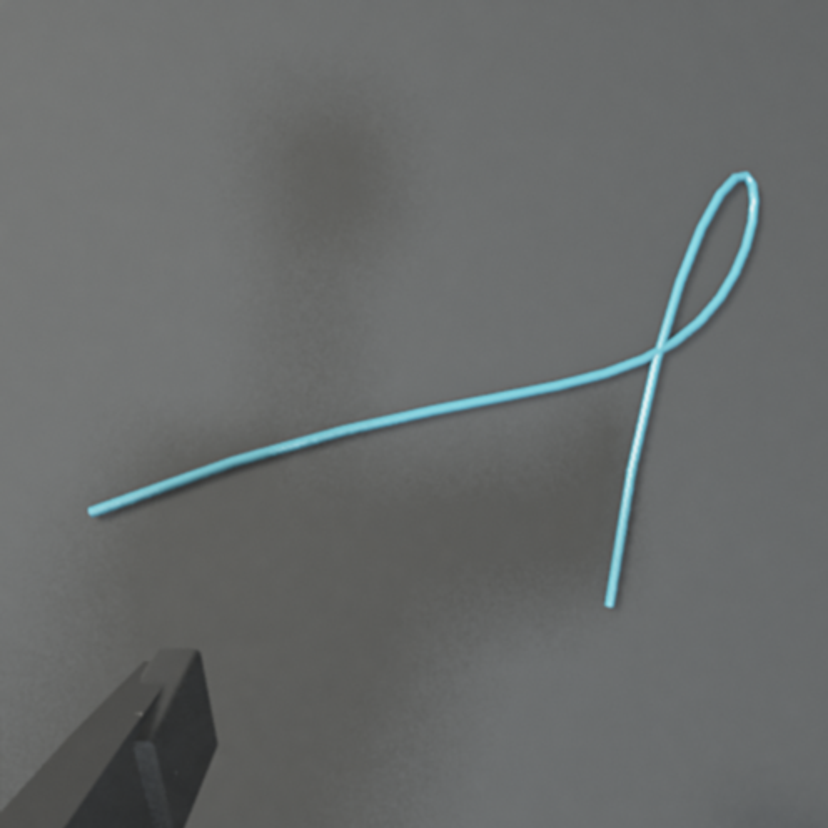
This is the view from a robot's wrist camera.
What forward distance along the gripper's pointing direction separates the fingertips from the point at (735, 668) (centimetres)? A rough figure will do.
13 cm
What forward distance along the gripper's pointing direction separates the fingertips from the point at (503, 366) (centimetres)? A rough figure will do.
16 cm
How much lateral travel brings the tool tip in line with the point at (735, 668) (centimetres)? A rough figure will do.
8 cm to the right
